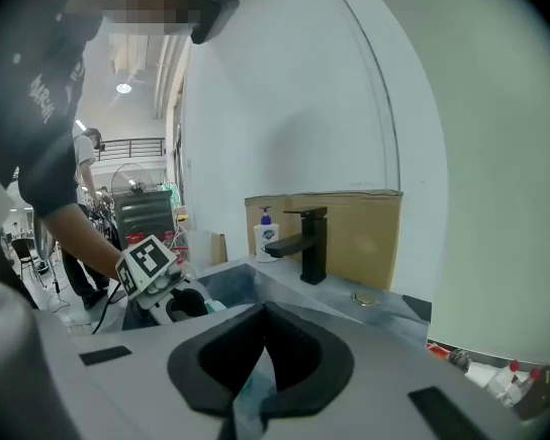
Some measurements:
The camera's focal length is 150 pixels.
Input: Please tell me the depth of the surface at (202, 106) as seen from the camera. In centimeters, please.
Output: Close to 111.9 cm.
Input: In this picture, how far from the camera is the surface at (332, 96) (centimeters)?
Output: Looks like 34.8 cm.
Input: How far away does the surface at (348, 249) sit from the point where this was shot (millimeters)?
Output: That's 349 mm.
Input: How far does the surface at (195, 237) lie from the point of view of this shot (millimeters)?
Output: Depth: 1102 mm.
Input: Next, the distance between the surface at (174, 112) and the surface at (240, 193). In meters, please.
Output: About 5.753 m apart.
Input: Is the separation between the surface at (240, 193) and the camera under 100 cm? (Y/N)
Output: Y
